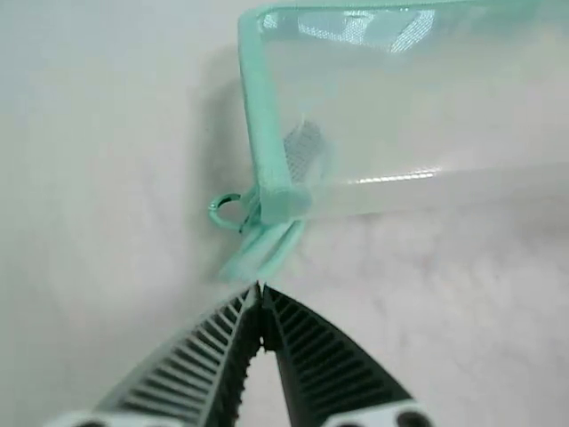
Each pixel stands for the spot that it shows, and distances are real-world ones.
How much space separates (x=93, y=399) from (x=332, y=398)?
0.135m

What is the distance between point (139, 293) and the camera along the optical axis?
7.63 inches

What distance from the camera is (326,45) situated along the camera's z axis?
0.772ft

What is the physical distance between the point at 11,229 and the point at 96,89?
96 millimetres

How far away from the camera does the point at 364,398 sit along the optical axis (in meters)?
0.086

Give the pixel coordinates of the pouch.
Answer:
(264,124)

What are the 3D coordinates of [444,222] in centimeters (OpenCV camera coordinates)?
(7.8, 0.3, 19.9)

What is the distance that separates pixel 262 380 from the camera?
17.2cm

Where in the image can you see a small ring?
[224,211]

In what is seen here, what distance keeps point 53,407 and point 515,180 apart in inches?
9.31

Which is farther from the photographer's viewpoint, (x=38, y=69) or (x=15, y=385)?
(x=38, y=69)

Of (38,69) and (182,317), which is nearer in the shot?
(182,317)

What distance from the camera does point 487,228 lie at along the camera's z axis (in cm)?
19.4

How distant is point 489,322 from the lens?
177 mm

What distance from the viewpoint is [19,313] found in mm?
194

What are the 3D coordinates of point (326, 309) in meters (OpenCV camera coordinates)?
(0.019, 0.043, 0.185)

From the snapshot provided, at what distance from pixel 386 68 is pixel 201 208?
12.8 centimetres

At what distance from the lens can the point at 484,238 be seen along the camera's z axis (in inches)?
7.57

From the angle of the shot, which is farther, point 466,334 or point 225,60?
point 225,60
